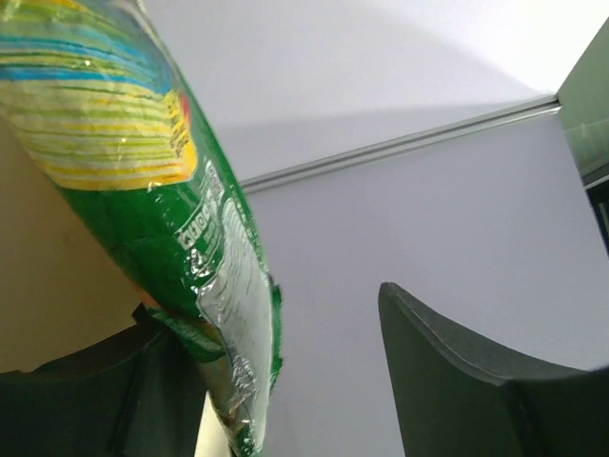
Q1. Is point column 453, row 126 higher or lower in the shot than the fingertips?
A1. higher

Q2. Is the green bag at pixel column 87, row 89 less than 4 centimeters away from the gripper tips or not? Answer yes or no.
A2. no

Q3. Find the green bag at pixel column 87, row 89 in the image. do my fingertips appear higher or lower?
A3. lower

